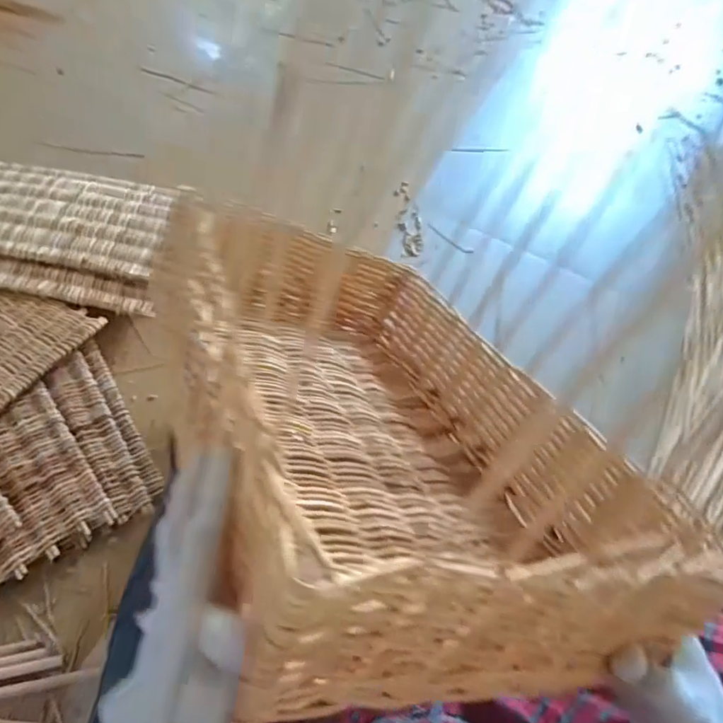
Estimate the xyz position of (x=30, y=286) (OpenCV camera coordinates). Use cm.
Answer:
(-64.9, -14.5, 101.6)

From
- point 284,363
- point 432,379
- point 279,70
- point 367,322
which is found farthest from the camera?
point 279,70

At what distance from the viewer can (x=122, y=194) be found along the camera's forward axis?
119.0 cm

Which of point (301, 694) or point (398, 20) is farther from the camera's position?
point (398, 20)

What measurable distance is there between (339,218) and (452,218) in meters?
0.467

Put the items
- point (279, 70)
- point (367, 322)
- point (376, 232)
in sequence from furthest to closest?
point (279, 70), point (376, 232), point (367, 322)

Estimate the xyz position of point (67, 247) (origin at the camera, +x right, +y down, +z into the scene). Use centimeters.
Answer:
(-59.8, -23.0, 106.7)

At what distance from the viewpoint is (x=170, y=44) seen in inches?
59.55

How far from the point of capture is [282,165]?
1.664 metres

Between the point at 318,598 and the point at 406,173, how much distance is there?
5.301 ft

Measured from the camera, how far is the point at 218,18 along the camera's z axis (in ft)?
5.127

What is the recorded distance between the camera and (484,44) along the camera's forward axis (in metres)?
1.646

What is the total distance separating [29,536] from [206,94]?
122.5cm

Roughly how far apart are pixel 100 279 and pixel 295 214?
800 mm

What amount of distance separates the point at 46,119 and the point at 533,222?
149.6cm

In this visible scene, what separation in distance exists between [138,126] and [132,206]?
395 mm

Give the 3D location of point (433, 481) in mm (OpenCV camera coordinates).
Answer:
(69, 124, 573)

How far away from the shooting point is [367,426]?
2.003 ft

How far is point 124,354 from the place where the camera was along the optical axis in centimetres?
102.8

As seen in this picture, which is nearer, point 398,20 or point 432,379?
point 432,379

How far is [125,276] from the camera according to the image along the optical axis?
1.053 m

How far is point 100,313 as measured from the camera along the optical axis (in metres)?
1.009
